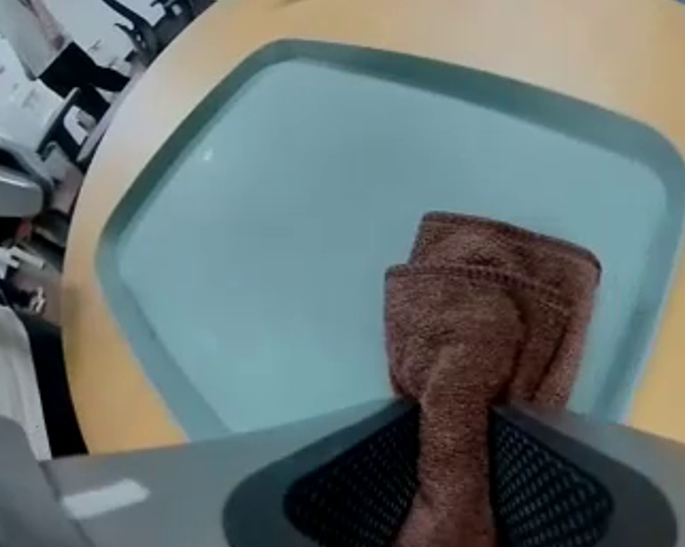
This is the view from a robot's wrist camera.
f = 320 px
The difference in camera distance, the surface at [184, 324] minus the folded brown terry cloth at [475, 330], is 95 millimetres.
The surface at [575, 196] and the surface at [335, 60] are 208 millimetres apart.
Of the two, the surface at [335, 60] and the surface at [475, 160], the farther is the surface at [335, 60].
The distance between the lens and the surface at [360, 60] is 214 millimetres.
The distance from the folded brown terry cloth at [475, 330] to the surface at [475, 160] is 90 millimetres.
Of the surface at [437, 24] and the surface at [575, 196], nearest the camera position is the surface at [575, 196].
